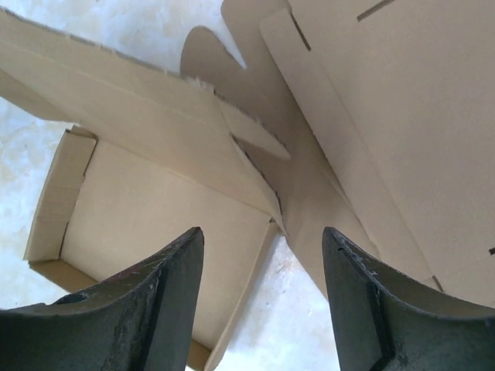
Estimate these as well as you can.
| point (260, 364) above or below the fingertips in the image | below |
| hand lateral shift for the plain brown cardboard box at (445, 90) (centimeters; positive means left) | -13.0 |
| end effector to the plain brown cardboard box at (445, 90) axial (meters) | 0.128 |
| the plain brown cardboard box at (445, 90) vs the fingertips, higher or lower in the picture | higher |
